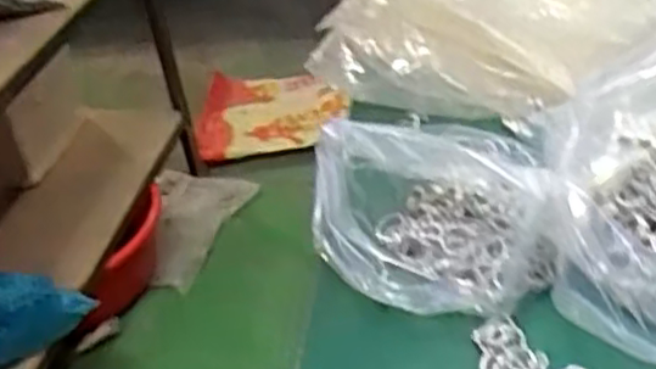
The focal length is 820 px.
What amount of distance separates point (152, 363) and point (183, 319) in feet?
0.37

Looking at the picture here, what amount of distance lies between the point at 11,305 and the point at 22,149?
468 millimetres

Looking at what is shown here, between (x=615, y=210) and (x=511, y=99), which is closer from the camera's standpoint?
(x=615, y=210)

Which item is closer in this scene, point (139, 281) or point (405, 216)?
point (405, 216)

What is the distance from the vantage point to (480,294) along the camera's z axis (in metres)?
0.48

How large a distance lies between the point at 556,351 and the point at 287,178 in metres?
1.39

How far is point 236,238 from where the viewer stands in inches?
65.84

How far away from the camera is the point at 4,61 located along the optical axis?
1.23 metres

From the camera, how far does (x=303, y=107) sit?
200.0 cm

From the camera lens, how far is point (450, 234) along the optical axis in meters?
0.52

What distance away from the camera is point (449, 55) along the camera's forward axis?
702 mm

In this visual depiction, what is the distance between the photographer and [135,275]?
1500mm

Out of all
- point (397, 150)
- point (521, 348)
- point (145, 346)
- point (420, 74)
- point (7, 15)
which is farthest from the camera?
point (145, 346)

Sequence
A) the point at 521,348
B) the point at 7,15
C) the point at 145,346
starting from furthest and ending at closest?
the point at 145,346 > the point at 7,15 > the point at 521,348

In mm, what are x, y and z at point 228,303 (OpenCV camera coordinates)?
(-187, 224, 1547)

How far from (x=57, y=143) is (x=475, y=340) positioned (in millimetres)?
1236

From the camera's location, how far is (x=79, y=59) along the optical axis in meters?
2.22

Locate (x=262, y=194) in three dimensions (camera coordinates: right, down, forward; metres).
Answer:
(-0.144, 0.021, 1.810)

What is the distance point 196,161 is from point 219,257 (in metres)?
0.33

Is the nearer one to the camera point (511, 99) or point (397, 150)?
point (397, 150)

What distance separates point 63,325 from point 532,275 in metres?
0.90

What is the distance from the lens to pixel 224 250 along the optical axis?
1658mm

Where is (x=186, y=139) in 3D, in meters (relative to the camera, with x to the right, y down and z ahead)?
(-0.322, -0.103, 1.884)
